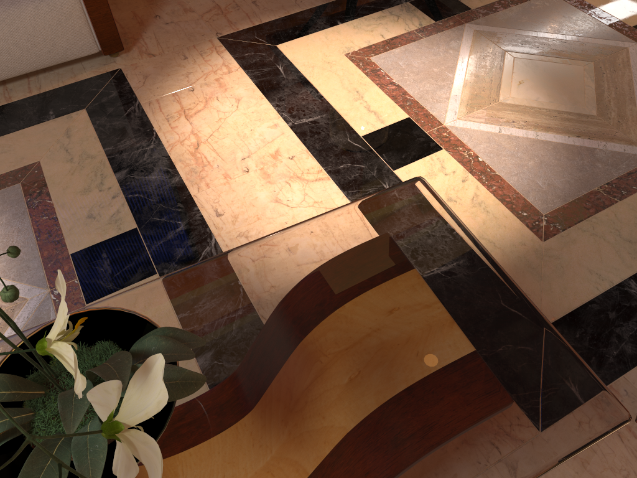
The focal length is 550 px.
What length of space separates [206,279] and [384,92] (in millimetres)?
1518

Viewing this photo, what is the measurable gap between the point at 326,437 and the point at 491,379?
34 cm

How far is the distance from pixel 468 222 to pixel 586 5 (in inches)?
67.2

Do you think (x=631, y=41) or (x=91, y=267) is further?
(x=631, y=41)

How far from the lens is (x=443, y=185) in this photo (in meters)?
2.10

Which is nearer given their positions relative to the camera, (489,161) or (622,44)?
(489,161)

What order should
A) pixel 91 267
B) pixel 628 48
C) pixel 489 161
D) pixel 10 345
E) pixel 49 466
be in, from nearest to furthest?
pixel 10 345 → pixel 49 466 → pixel 91 267 → pixel 489 161 → pixel 628 48

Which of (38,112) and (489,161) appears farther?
(38,112)

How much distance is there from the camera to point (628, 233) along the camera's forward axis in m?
1.92

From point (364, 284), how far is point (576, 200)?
118 cm

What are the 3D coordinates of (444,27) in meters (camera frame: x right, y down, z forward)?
(0.64, -0.97, 2.82)

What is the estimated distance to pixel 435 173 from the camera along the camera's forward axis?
214cm

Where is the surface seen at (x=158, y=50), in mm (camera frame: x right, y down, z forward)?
(-804, -837, 2768)

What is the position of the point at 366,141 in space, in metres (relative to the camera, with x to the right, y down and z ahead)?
(0.20, -0.31, 2.27)

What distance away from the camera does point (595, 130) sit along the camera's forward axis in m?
2.27

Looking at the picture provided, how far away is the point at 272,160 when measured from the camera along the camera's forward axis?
7.27 feet

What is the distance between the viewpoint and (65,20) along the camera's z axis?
2477mm

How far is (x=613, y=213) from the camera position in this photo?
1976 millimetres

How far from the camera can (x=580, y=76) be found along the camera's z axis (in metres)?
2.51

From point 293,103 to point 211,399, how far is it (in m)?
1.63

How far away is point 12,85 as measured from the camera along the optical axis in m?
2.61

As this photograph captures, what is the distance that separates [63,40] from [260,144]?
1087 mm

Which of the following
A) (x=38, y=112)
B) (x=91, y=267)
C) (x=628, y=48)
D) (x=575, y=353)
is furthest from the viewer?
(x=628, y=48)
